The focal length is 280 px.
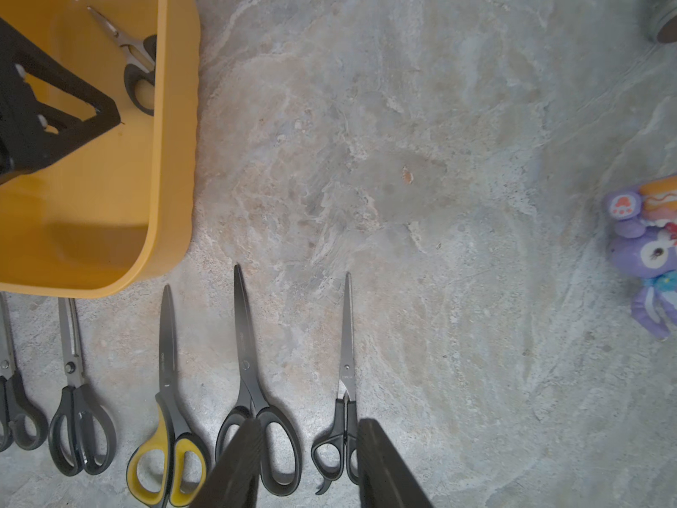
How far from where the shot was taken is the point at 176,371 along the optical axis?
0.759 feet

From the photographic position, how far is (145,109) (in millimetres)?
232

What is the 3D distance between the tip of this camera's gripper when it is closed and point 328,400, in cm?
14.5

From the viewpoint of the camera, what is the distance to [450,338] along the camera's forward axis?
8.83 inches

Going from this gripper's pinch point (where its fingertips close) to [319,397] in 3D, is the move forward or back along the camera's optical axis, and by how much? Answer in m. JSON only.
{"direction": "forward", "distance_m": 0.134}

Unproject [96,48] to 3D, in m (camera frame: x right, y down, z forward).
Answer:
(-0.214, -0.169, 0.238)

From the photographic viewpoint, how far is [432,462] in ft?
0.727

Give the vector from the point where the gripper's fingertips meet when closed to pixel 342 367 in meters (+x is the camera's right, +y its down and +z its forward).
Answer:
(0.012, 0.029, 0.133)

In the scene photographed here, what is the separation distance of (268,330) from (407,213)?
141 mm

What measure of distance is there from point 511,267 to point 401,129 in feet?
0.414

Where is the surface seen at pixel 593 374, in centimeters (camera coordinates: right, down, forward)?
(18.1, 8.1, 22.1)

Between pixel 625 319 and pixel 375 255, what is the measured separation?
17.7cm

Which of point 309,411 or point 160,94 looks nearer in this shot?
point 160,94

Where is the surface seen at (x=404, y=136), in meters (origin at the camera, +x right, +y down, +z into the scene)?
(0.049, -0.082, 0.229)

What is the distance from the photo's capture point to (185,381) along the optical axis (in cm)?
23.1

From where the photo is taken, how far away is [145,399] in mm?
231

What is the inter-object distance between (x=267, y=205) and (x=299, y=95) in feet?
0.281

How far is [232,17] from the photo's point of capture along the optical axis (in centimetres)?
23.6

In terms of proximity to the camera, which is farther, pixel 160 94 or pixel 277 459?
pixel 277 459

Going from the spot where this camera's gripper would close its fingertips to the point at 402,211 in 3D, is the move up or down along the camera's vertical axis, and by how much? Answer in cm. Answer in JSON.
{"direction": "up", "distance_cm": 8.5}

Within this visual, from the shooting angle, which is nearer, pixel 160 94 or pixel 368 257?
pixel 160 94

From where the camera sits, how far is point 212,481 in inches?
2.39

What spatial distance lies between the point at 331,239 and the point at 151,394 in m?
0.204

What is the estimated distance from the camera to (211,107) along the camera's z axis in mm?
235

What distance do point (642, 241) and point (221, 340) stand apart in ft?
0.964
